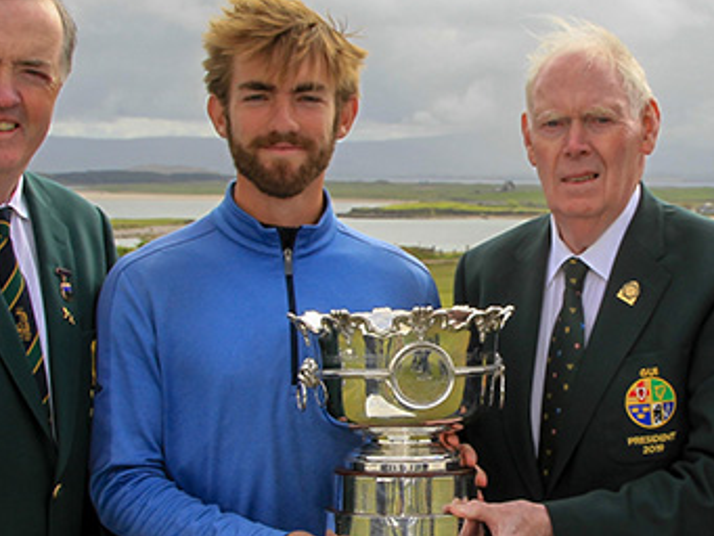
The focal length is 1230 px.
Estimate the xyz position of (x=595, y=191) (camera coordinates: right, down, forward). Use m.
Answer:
(0.91, -0.29, 4.65)

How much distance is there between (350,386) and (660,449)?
122cm

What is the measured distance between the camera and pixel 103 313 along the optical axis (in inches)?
181

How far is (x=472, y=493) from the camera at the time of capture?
169 inches

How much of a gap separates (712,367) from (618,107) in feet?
3.45

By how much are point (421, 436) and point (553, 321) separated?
79cm

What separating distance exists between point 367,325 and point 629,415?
1093mm

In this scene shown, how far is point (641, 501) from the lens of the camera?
4.26 meters

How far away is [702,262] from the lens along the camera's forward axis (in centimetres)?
455

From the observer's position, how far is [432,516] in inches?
162

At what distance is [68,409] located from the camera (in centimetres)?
444

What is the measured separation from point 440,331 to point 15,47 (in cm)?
182

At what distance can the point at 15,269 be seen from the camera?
14.7 ft

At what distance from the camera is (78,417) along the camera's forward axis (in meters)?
4.51

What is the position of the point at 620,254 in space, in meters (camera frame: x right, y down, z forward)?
(1.00, -0.05, 4.61)

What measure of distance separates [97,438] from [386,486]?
1.12 m

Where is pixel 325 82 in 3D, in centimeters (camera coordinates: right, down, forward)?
(-11, -68, 460)

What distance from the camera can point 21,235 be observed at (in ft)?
15.2
